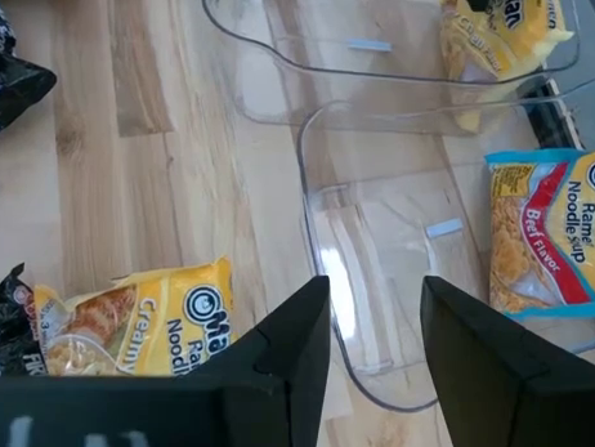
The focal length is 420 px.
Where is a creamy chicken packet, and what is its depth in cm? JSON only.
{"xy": [142, 326], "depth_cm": 24.1}
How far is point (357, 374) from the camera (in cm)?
29.8
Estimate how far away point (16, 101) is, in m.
0.280
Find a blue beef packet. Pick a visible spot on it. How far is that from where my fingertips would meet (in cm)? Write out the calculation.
Where the fingertips would meet: at (386, 293), depth ≈ 10.9 cm
Blue beef packet: at (591, 235), depth ≈ 28.3 cm
Ahead = object depth - fingertip depth = 28.3 - 10.9 = 17.4 cm
Right of the fingertips ≈ 15.8 cm
Down from the fingertips ≈ -1.0 cm
Distance = sqrt(ahead^2 + right^2 + down^2) = sqrt(17.4^2 + 15.8^2 + (-1.0)^2) = 23.5 cm
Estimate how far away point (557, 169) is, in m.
0.313
